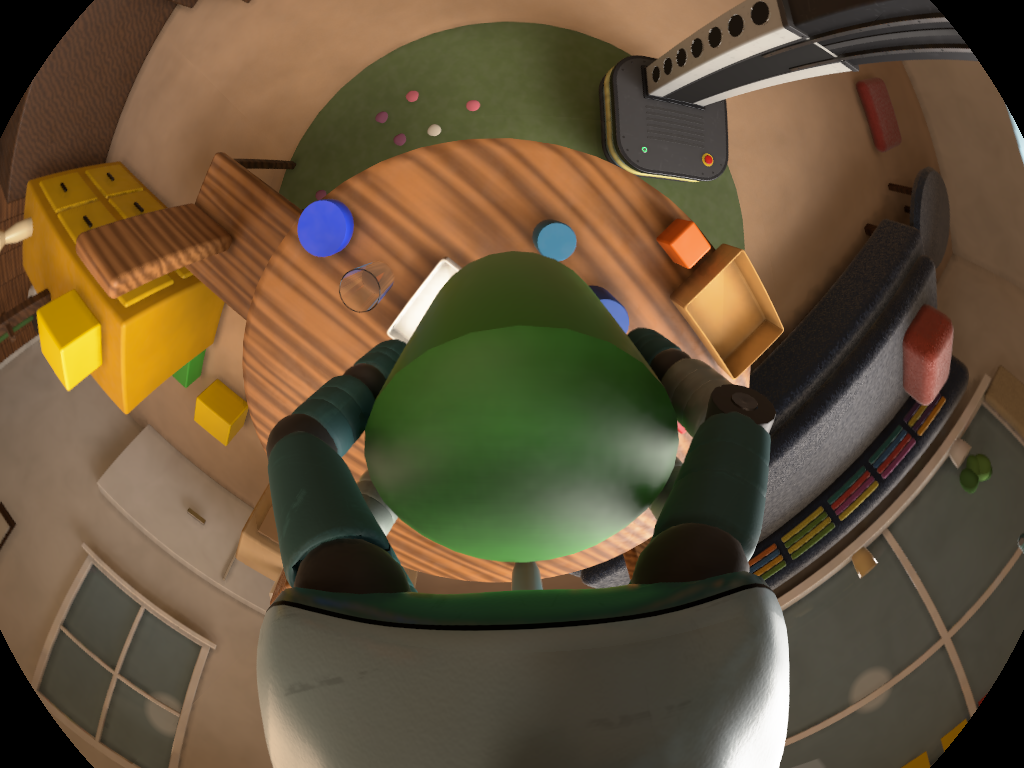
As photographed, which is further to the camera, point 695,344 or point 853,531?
point 853,531

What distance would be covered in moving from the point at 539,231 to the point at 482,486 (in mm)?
448

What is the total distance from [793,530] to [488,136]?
2.527 meters

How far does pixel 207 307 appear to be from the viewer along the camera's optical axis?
113.0 cm

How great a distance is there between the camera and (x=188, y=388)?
152.9 cm

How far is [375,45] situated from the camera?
0.785m

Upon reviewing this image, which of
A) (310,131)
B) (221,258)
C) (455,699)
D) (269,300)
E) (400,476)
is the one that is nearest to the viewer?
(455,699)

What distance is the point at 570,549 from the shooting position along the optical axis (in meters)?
0.099

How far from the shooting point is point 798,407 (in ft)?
3.956

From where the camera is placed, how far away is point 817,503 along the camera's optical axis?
1.381 metres

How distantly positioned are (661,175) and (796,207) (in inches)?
37.29

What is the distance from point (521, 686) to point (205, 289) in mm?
1738

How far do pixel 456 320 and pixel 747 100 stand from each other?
1.812m

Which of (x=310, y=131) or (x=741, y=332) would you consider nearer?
(x=741, y=332)

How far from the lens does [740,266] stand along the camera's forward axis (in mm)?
523

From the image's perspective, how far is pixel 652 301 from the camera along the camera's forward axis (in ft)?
1.903

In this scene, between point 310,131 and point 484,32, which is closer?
point 484,32

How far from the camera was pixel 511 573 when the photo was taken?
1041 mm

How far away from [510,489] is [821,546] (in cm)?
231.3

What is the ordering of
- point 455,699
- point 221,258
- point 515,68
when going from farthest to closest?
point 515,68 > point 221,258 > point 455,699

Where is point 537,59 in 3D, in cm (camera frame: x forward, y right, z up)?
(85.9, 9.4, 120.0)

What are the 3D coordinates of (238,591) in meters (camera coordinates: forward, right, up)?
(1.562, -1.951, -1.480)

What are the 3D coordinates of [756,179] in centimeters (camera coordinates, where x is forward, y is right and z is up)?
(107.4, 110.7, 92.6)
